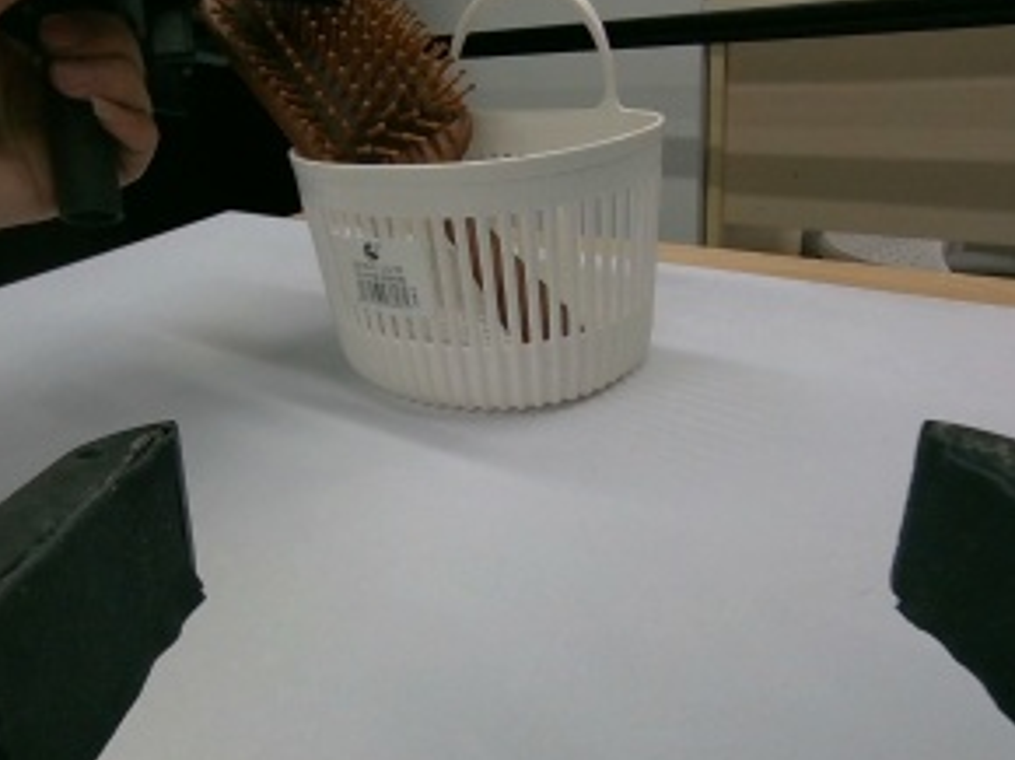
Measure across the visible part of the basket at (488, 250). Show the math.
Actual size: about 13.9 cm
Opposite edges: (319, 251), (659, 156)
Apparent size = sqrt((659 - 319)^2 + (251 - 156)^2) = 353 px
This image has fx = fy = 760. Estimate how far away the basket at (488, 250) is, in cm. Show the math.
Depth = focal length * actual size / apparent size = 760 * 13.9 / 353 = 29.9 cm
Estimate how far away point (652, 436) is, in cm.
28.4
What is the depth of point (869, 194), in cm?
131.3
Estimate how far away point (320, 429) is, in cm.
31.5
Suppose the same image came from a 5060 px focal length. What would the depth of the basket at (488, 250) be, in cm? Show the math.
Depth = focal length * actual size / apparent size = 5060 * 13.9 / 353 = 199.2 cm
